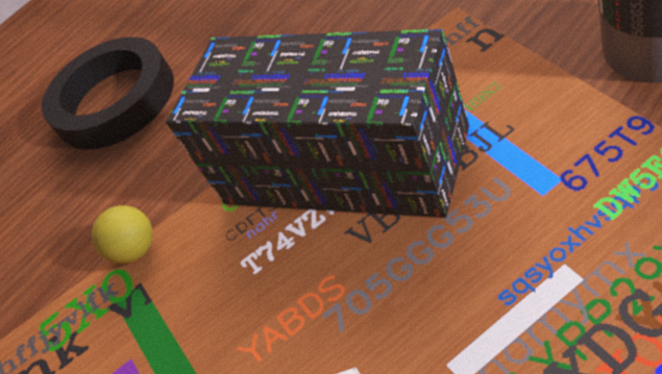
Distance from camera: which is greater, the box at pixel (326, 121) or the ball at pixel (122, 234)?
the ball
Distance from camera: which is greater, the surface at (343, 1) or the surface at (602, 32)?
the surface at (343, 1)
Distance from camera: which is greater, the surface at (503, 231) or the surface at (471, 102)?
the surface at (471, 102)
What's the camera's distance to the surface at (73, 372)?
0.502 m
